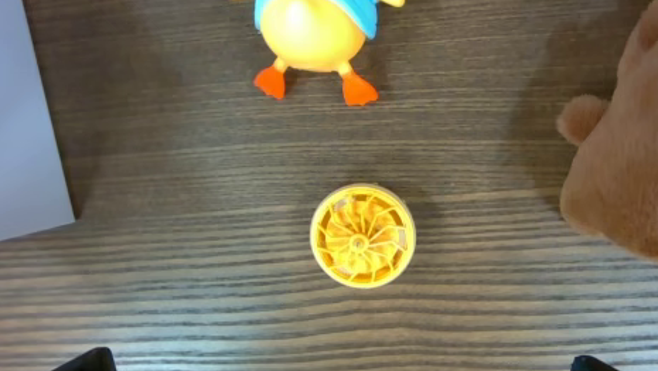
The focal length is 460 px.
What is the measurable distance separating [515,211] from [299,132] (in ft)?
0.391

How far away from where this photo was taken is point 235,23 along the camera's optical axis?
9.66 inches

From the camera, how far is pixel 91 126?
10.46 inches

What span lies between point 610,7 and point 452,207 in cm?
12.0

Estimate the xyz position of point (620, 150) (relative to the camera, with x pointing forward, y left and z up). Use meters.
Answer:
(0.170, -0.111, 0.013)

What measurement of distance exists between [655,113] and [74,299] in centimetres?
31.0

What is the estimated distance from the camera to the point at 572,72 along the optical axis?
0.218 meters

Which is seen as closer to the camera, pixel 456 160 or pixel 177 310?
pixel 456 160

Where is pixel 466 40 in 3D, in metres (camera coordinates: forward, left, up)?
(0.226, -0.068, 0.071)

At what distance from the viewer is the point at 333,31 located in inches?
7.69

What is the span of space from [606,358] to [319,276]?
15.7 cm

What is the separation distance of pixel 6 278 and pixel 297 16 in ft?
0.797

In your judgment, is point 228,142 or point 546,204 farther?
point 228,142

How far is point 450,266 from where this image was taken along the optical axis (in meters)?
0.238

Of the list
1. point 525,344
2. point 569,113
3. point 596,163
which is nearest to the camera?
point 596,163

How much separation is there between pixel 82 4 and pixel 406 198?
8.09 inches

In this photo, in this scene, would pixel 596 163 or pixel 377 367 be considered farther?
pixel 377 367

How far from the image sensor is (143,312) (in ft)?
0.891

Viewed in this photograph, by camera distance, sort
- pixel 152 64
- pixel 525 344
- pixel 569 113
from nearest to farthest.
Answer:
pixel 569 113 → pixel 525 344 → pixel 152 64

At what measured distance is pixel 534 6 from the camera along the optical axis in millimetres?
219

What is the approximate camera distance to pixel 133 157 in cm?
26.3

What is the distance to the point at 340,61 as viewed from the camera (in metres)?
0.209

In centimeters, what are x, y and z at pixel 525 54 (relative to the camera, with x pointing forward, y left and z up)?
(22.1, -9.6, 6.4)
